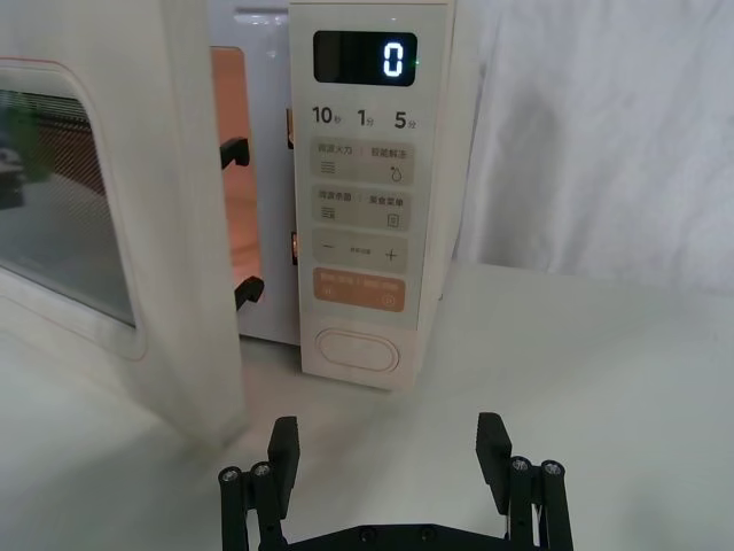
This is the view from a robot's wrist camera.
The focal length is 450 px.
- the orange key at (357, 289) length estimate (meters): 0.058
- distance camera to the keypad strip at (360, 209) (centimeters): 25.7
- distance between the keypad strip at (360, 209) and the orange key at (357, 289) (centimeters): 5.2
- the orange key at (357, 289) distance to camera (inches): 11.1
